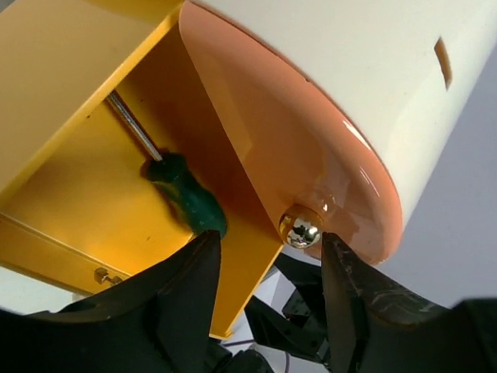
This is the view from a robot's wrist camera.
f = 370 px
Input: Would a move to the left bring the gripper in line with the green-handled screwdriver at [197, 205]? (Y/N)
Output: Y
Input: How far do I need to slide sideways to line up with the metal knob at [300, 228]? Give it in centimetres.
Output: right: 1.4 cm
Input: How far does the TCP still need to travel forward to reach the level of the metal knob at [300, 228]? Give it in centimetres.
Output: 2.5 cm
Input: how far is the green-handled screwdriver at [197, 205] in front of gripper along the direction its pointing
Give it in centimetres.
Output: 7.0 cm
